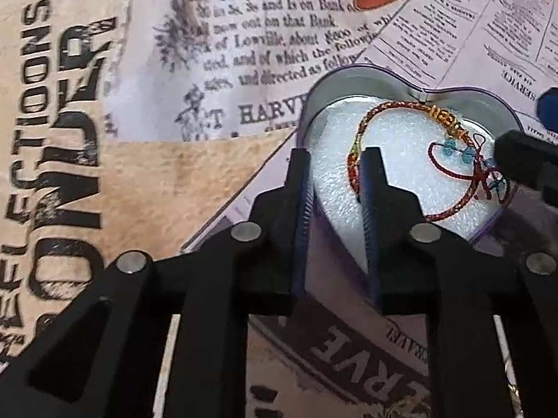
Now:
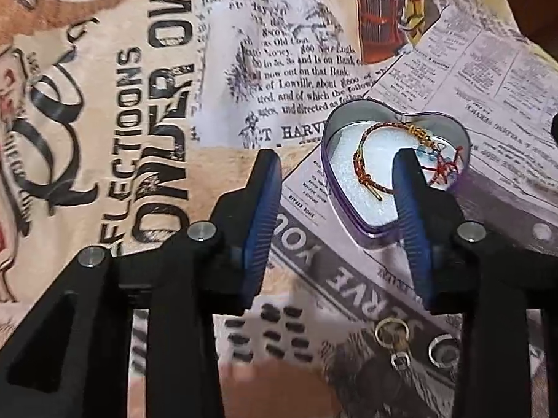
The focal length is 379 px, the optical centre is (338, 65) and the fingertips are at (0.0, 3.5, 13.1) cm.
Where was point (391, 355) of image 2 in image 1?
out of view
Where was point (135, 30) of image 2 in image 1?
out of view
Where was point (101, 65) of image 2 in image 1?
[4, 27]
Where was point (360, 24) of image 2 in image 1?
out of view
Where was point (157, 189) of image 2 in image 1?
[57, 216]
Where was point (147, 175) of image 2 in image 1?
[45, 191]
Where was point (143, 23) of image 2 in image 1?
out of view
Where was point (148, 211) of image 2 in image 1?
[46, 250]
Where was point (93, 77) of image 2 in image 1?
out of view
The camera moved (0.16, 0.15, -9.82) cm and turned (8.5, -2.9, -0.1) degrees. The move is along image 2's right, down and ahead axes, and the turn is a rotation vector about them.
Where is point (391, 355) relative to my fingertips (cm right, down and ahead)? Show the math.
Match in image 1: out of view, so can't triangulate
Estimated depth ≈ 16.5 cm
Right of the camera ≈ 3.0 cm
Down from the camera ≈ 16.3 cm
Offset = (right, down, depth) - fingertips = (3.0, 16.3, 16.5) - (0.0, 3.5, 13.1) = (3.0, 12.8, 3.4) cm
Between the fingers? no
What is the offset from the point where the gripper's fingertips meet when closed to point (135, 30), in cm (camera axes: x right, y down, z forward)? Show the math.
Match in image 1: out of view, so can't triangulate
Estimated depth ≈ 29.8 cm
Right of the camera ≈ -17.9 cm
Down from the camera ≈ -3.0 cm
Offset = (right, down, depth) - fingertips = (-17.9, -3.0, 29.8) - (0.0, 3.5, 13.1) = (-17.9, -6.5, 16.7) cm
Between the fingers? no
